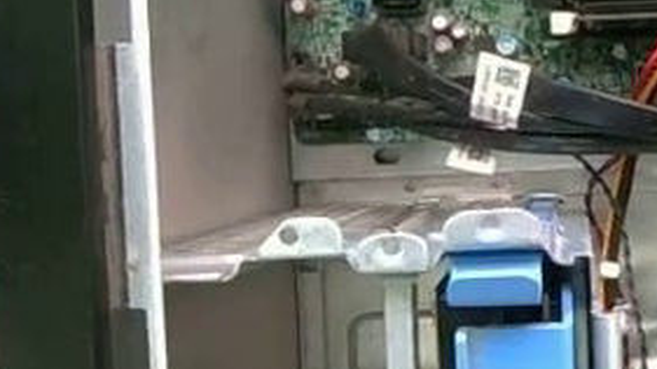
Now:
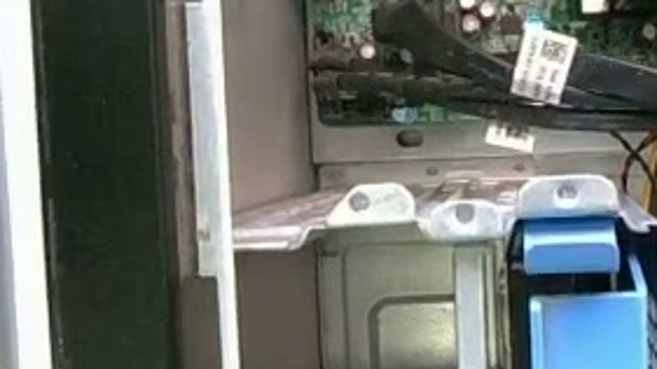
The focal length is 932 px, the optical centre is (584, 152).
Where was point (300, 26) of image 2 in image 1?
[278, 47]
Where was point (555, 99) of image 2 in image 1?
[512, 123]
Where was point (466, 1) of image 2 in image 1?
[438, 22]
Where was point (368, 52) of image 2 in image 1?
[342, 73]
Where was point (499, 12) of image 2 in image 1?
[472, 33]
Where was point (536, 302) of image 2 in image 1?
[462, 333]
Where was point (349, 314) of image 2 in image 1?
[328, 328]
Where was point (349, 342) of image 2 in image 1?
[328, 356]
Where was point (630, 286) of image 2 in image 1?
[558, 316]
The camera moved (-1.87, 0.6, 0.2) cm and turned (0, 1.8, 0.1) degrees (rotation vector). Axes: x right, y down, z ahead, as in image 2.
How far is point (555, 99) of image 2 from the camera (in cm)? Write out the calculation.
In image 1: (512, 123)
Lens distortion: small
Corrected for the turn = (512, 123) rotated by (0, -1.8, -0.1) degrees = (482, 123)
Parallax in x = 482 - 555 = -73 px
Pixels from centre = 482 - 584 = -102 px
Depth = (focal length * move right - pixels from centre * move ahead) / parallax = (932 * (-1.87) - (-102) * 0.2) / (-73) = (-1742.84 - (-20.4)) / (-73) = -1722.44 / (-73) = 23.6 cm
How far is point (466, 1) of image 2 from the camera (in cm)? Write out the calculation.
In image 1: (438, 22)
Lens distortion: small
Corrected for the turn = (438, 22) rotated by (0, -1.8, -0.1) degrees = (408, 22)
Parallax in x = 408 - 466 = -58 px
Pixels from centre = 408 - 584 = -176 px
Depth = (focal length * move right - pixels from centre * move ahead) / parallax = (932 * (-1.87) - (-176) * 0.2) / (-58) = (-1742.84 - (-35.2)) / (-58) = -1707.64 / (-58) = 29.4 cm
